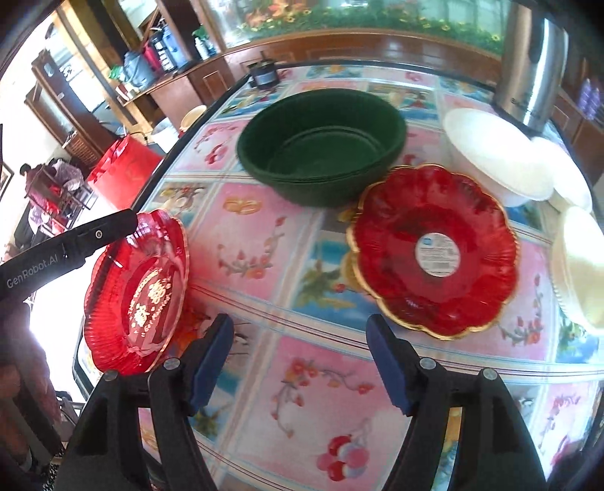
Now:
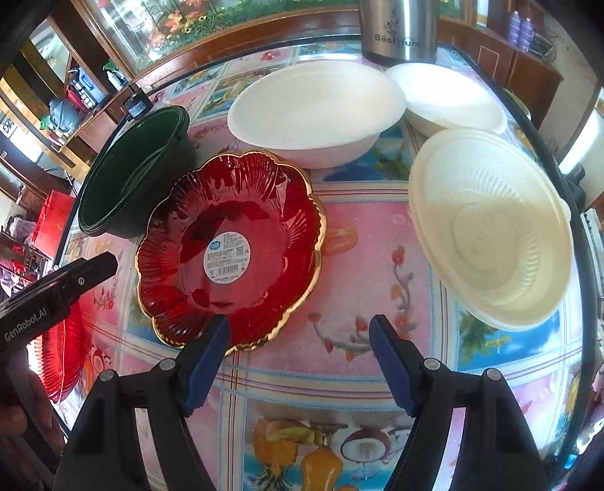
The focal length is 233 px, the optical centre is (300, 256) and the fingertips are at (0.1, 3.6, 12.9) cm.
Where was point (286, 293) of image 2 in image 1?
[494, 296]
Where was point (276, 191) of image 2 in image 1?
[489, 214]
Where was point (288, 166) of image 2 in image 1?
[491, 197]
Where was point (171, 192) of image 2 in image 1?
[386, 179]
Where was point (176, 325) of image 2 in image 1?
[402, 307]
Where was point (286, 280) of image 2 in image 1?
[493, 287]
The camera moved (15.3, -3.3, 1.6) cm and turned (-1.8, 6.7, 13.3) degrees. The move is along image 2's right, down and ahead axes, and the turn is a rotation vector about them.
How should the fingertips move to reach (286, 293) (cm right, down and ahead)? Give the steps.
Match in image 1: (494, 296)
Lens distortion: too large to triangulate
Depth ~ 14.0 cm
Right of the camera = (x - centre x) * depth / focal length = (286 - 300) * 14.0 / 233 = -0.8 cm
Down from the camera = (y - centre y) * depth / focal length = (293 - 256) * 14.0 / 233 = 2.2 cm
Offset = (right, down, depth) - fingertips = (-0.8, 2.2, 14.0) - (0.1, 3.6, 12.9) = (-0.9, -1.4, 1.1) cm
Between the fingers? maybe
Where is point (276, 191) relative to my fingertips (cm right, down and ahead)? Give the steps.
Match in image 1: (489, 214)
Lens distortion: too large to triangulate
Depth ~ 16.7 cm
Right of the camera ~ -1.8 cm
Down from the camera ~ -4.8 cm
Offset = (right, down, depth) - fingertips = (-1.8, -4.8, 16.7) - (0.1, 3.6, 12.9) = (-1.9, -8.4, 3.8) cm
Between the fingers? no
